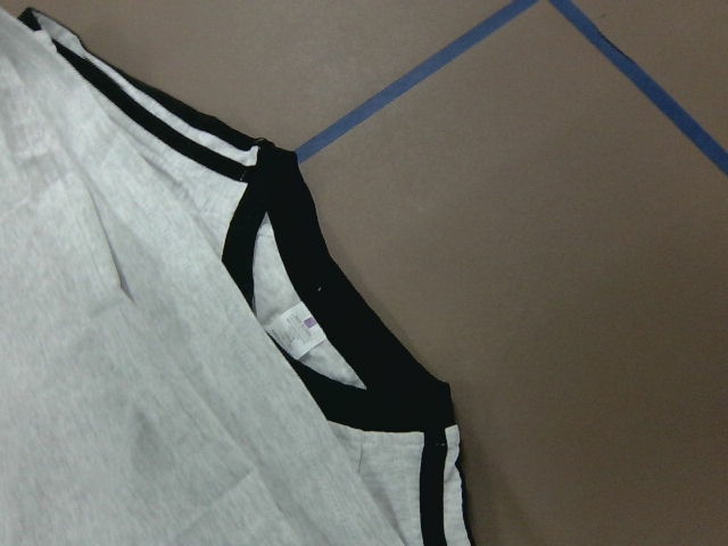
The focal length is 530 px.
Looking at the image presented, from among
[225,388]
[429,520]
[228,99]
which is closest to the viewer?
[429,520]

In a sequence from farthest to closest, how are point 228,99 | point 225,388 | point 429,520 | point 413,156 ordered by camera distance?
point 228,99 > point 413,156 > point 225,388 > point 429,520

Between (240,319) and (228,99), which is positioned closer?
(240,319)

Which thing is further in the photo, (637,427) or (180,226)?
(180,226)

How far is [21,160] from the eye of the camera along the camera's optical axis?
1.155 feet

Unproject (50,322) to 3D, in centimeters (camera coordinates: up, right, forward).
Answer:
(-3.1, -18.8, 31.4)

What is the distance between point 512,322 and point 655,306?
0.073m

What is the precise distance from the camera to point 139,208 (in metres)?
0.329

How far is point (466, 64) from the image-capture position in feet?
1.056

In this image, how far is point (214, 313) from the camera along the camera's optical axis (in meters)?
0.300

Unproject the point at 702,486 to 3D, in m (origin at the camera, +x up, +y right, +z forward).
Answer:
(-0.102, 0.159, 0.247)

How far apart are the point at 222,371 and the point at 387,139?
16.6 centimetres

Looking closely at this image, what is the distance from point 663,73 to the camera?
0.990 feet

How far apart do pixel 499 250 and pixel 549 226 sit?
30 millimetres

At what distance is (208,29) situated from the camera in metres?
0.358

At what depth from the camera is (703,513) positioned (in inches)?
9.61

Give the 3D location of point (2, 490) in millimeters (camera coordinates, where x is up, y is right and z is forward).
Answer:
(-123, -203, 292)

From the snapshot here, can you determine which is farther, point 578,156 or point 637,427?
point 578,156

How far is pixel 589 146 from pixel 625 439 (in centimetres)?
15.8

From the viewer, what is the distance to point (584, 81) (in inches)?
12.11

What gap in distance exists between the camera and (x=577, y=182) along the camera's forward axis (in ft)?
0.961

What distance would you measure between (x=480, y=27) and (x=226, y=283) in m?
0.220

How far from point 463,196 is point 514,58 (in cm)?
9.4
